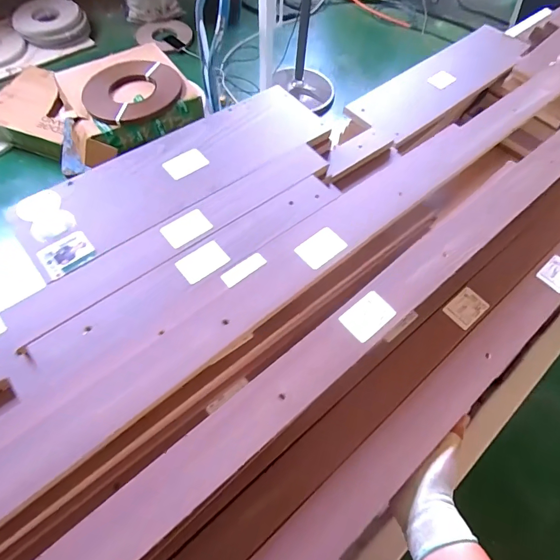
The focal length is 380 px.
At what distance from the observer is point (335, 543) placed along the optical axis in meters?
0.392

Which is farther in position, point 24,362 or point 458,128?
point 458,128

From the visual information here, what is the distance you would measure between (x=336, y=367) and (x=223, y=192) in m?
0.309

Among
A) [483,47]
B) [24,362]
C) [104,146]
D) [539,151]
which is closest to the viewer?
[24,362]

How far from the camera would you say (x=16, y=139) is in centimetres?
185.5

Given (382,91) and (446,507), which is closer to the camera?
(446,507)

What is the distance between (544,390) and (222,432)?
5.552 feet

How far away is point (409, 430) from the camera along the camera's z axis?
0.452m

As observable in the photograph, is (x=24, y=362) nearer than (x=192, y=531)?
No

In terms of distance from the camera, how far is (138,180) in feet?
1.888

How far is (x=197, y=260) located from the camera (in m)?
0.508

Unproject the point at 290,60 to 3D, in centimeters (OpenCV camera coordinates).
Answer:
(6.4, -131.5, 226.0)

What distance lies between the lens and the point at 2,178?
1826 millimetres

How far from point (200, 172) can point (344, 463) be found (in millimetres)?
456

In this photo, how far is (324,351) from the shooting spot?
0.434 m

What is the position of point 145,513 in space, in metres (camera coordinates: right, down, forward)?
(-0.123, 0.215, 0.347)

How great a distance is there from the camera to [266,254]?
1.675ft

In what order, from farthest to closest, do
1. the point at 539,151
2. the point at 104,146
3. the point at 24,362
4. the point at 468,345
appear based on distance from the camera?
the point at 104,146 → the point at 539,151 → the point at 468,345 → the point at 24,362

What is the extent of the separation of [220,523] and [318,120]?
0.611m

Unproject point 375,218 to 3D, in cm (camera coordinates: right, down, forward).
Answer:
(13.7, -8.8, 54.1)

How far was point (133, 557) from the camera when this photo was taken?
13.01 inches

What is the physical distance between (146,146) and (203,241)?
0.722 ft

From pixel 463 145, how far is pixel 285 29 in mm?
1983
